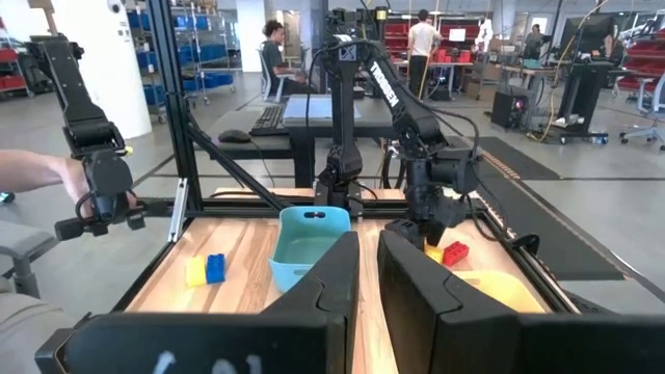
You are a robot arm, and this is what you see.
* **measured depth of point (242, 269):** 0.667 m
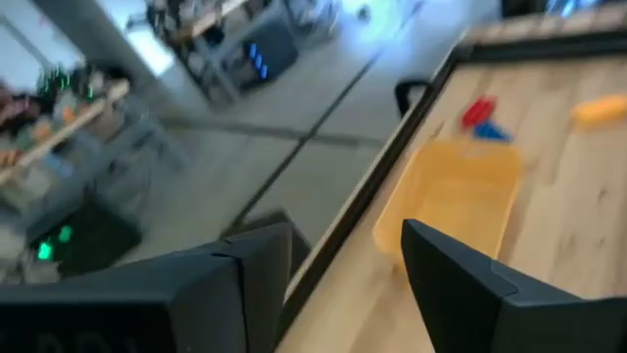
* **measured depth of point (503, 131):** 0.511 m
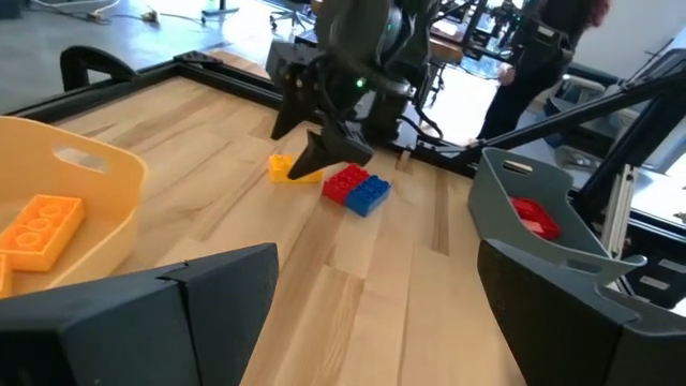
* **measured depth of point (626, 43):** 3.788 m
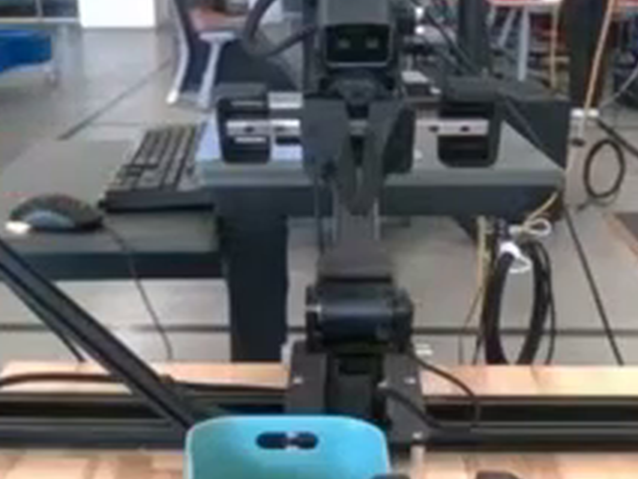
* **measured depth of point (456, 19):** 1.641 m
